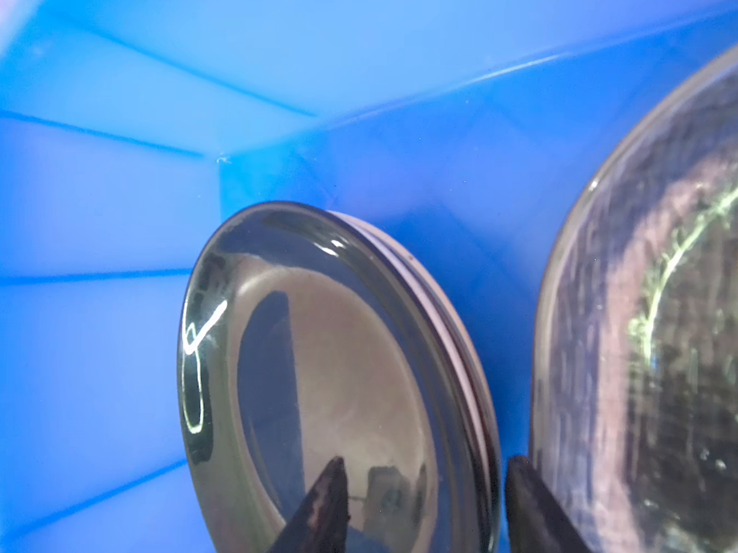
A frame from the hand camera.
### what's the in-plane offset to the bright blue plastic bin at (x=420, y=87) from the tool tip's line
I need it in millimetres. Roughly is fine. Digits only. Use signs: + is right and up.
[-2, 82]

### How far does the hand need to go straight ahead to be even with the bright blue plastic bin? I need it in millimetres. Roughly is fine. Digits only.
78

